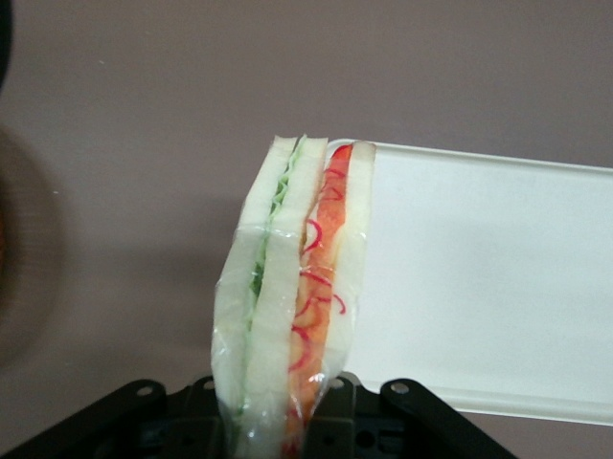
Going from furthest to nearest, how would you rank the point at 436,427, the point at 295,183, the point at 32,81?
the point at 32,81 > the point at 295,183 > the point at 436,427

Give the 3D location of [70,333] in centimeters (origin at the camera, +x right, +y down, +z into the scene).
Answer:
(-25.0, 10.4, 38.7)

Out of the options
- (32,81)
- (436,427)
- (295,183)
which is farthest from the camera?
(32,81)

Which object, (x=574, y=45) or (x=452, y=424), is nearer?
(x=452, y=424)

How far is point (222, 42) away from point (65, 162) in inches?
7.95

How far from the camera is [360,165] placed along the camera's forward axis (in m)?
0.17

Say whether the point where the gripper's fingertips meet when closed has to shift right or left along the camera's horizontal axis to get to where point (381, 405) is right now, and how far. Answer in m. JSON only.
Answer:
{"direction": "right", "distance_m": 0.034}

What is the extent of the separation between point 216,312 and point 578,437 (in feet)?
1.52

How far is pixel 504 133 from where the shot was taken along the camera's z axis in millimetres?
381

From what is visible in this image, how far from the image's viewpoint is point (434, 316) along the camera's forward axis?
1.275 feet

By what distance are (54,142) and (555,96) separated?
51.5cm

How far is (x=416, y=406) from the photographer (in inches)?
4.04

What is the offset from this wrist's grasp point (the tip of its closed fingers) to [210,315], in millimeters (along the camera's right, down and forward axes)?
(-91, 32, 224)

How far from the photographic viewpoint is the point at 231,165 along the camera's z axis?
0.38 metres

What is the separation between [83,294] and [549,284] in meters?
0.49

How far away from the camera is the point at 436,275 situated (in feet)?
1.27

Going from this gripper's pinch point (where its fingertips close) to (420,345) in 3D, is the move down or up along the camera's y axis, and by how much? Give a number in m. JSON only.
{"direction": "down", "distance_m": 0.065}

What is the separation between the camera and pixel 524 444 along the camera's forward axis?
39.8cm

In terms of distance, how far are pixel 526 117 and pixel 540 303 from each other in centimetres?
19.5

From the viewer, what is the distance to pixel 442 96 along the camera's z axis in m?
0.38

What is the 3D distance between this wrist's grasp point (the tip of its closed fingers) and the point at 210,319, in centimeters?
24.5

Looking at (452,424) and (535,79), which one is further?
(535,79)

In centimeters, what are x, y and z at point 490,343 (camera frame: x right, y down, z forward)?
(19.2, 11.6, 39.1)

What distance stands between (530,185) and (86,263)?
1.532ft

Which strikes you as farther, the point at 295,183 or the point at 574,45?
the point at 574,45

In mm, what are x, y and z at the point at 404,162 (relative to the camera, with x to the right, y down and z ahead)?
(98, -74, 380)

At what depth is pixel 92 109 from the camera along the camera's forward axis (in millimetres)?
376
